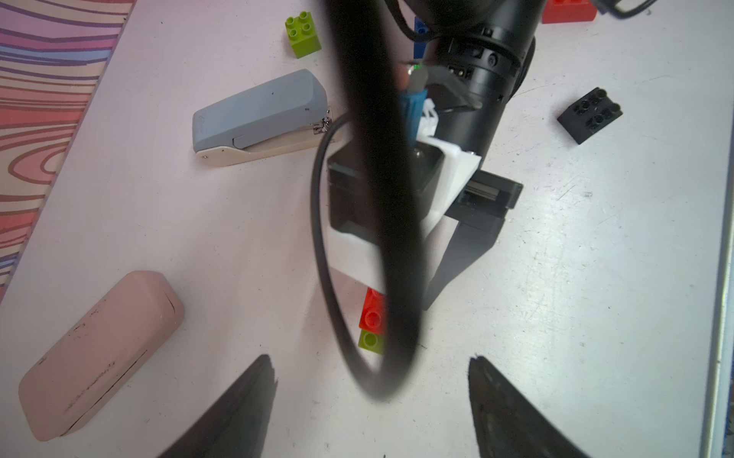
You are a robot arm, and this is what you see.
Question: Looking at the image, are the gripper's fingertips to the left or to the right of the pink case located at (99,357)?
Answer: right

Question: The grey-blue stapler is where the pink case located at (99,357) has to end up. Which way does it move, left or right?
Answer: right

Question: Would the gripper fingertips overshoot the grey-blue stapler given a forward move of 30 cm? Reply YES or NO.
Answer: YES

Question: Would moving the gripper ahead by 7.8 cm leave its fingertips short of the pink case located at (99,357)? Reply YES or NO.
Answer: YES

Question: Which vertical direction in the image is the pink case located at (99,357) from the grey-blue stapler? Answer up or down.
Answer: down

